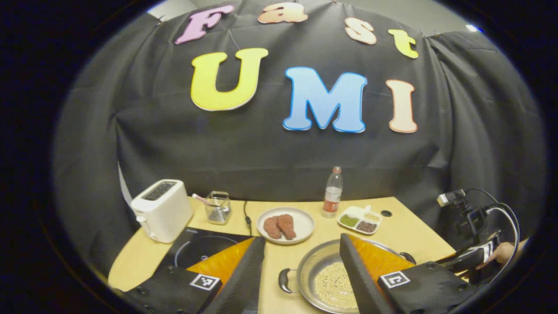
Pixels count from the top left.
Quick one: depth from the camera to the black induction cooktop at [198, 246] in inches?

14.8in

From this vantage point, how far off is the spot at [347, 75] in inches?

22.9in

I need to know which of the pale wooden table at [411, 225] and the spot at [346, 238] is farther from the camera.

the pale wooden table at [411, 225]

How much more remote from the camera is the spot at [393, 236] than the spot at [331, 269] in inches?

3.9in

